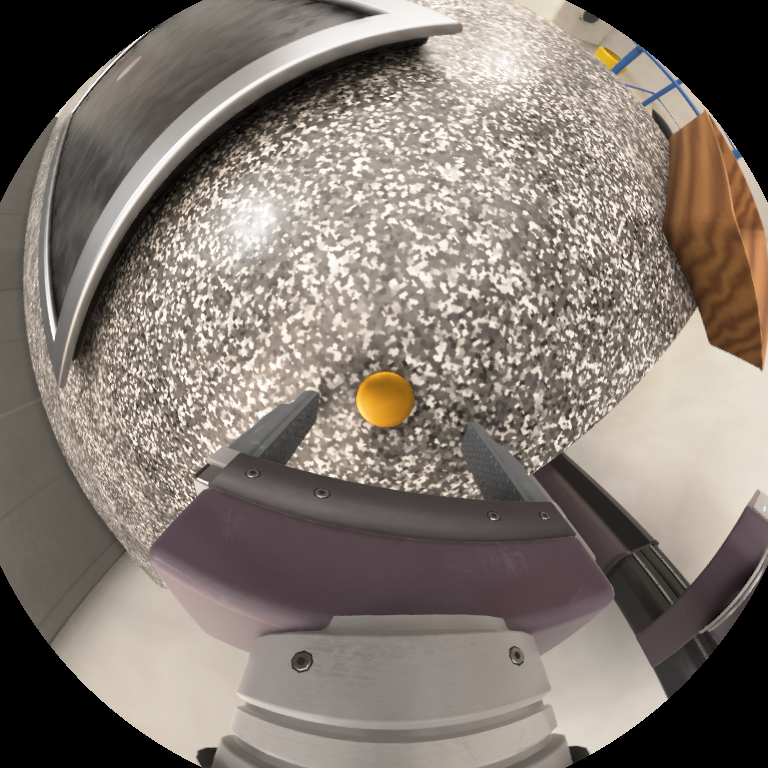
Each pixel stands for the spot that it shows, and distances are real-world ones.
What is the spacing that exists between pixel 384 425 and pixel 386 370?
40 mm

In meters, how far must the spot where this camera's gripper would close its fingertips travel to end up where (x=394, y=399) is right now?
0.017

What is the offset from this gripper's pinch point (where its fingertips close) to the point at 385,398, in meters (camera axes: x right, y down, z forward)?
(-0.005, -0.018, -0.002)

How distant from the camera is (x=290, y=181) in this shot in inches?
5.91

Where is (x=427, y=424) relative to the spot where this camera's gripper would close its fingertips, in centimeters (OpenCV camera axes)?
(2.8, 0.4, 1.3)

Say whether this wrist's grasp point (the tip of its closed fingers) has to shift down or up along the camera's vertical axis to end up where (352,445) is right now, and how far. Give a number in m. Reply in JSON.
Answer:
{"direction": "down", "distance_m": 0.022}

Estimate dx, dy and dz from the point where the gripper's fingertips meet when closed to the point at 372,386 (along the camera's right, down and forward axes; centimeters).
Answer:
(-1.4, -2.6, -0.4)

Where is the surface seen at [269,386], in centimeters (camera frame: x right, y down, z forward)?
(-9.2, 0.2, 19.2)

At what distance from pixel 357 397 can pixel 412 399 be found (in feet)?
0.129

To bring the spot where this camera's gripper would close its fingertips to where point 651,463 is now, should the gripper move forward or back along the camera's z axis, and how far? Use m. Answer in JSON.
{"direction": "forward", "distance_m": 0.420}

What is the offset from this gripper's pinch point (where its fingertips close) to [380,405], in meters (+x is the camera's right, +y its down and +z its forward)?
(-0.009, -0.013, -0.001)

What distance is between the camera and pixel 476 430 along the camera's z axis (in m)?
0.166

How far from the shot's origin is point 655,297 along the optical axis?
0.157 meters

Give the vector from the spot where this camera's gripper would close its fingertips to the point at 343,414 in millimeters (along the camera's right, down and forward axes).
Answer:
(-38, -4, 12)

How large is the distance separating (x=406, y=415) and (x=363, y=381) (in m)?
0.040

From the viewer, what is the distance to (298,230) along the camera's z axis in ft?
0.530

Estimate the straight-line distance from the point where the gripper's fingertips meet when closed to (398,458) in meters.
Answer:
0.040

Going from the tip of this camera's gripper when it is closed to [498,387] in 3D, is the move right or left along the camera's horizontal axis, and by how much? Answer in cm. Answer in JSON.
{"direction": "right", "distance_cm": 8.4}

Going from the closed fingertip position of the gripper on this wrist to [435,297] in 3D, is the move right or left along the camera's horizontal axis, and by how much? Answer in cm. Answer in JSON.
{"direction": "right", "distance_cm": 3.0}

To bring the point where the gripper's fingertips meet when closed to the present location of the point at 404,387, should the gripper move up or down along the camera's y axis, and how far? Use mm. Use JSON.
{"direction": "up", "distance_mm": 26}
